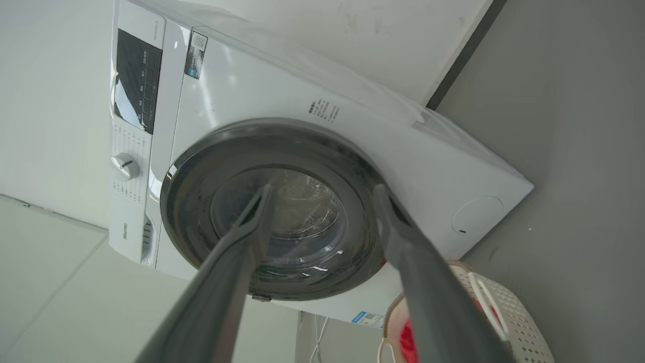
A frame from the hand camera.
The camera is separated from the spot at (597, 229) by 16.1 in.
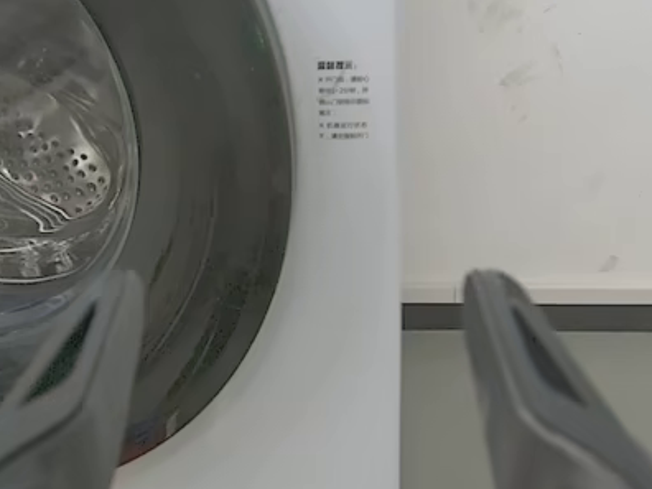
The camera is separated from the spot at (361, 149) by 18.8 in.
